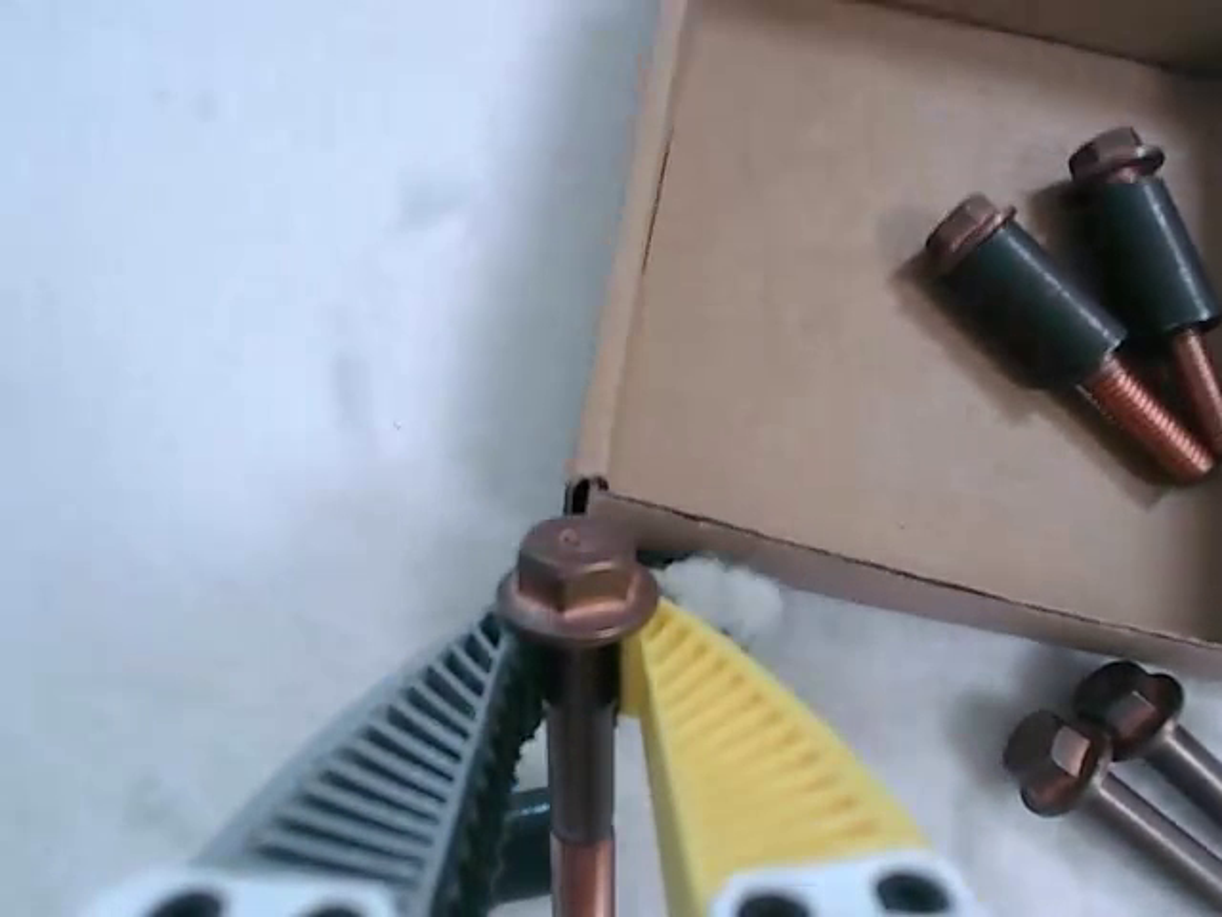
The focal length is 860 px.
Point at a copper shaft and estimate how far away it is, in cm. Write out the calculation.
Pixel: (1114, 390)
Edges: (1096, 372), (1200, 476)
Apparent span = √((1200 - 1096)² + (476 - 372)²) = 147 px
True span ≈ 3.2 cm
Distance = focal length × true span / apparent span = 860 × 3.2 / 147 = 18.7 cm
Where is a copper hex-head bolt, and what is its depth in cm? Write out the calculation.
Pixel: (999, 272)
Edges: (946, 216), (1192, 480)
Apparent span = √((1192 - 946)² + (480 - 216)²) = 361 px
True span ≈ 7.8 cm
Distance = focal length × true span / apparent span = 860 × 7.8 / 361 = 18.6 cm
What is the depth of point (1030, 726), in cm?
16.8
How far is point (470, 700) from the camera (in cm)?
10.1
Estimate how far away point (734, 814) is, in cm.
8.4
